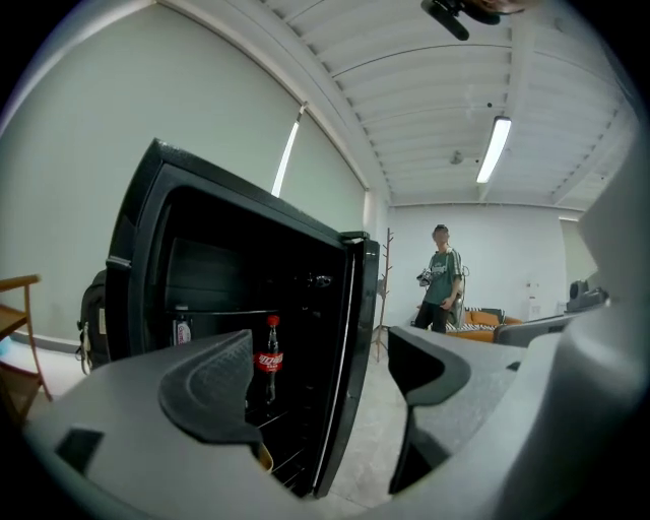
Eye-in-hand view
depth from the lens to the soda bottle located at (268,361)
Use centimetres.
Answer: 30cm
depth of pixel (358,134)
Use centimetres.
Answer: 163cm
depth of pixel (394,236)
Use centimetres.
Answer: 317cm
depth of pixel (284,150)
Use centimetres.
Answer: 105cm
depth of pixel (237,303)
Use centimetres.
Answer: 43cm
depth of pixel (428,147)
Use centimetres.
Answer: 169cm
